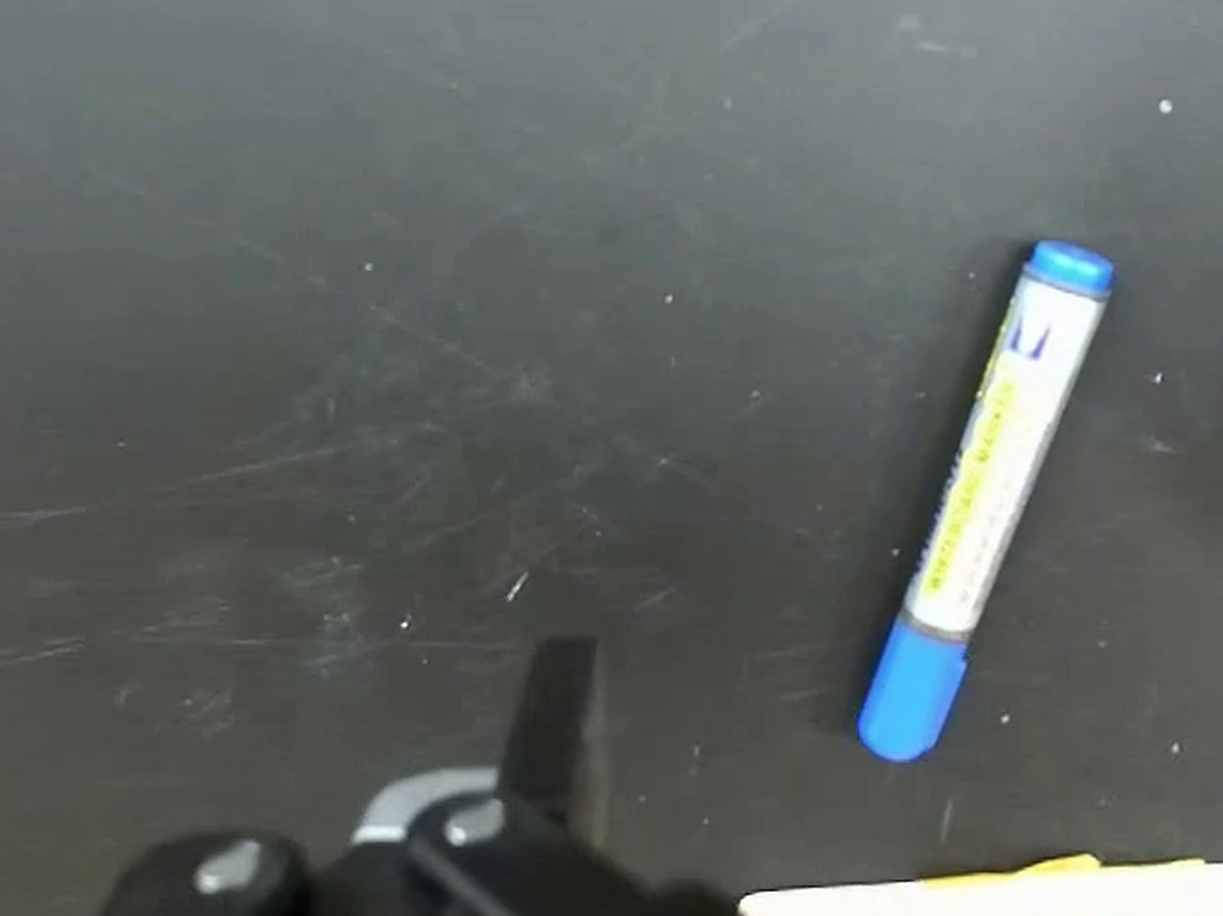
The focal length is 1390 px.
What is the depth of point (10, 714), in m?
0.350
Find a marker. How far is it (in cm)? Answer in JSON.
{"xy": [1066, 279], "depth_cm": 28.7}
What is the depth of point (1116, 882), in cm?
36.9
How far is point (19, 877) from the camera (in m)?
0.372
